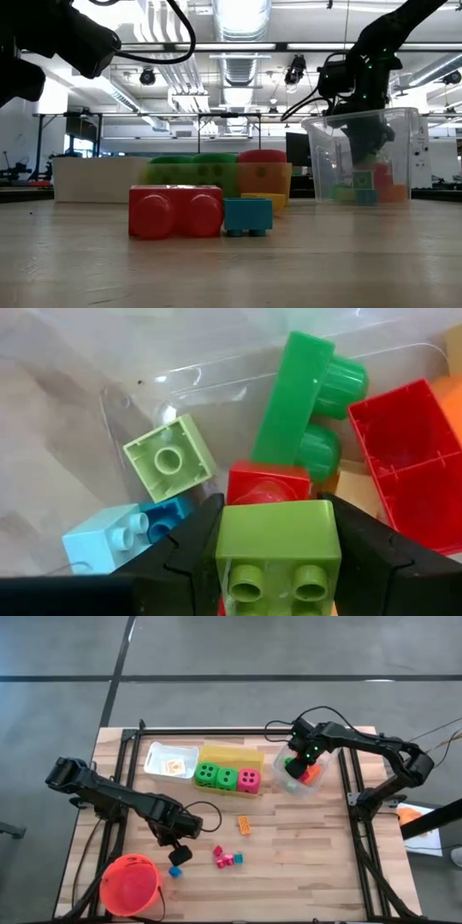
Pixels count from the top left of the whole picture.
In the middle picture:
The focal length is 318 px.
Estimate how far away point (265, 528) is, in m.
0.085
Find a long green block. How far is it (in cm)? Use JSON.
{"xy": [301, 404], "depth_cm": 13.1}
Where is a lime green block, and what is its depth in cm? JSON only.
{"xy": [277, 548], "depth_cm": 8.0}
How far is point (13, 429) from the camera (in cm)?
17.9
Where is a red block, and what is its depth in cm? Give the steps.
Location: (422, 473)
Endpoints: (381, 395), (458, 551)
Apparent span = sqrt((458 - 381)^2 + (551 - 395)^2) = 174 px
Physical span ≈ 6.4 cm
Distance = focal length * physical span / apparent span = 318 * 6.4 / 174 = 11.7 cm
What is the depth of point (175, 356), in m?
0.163
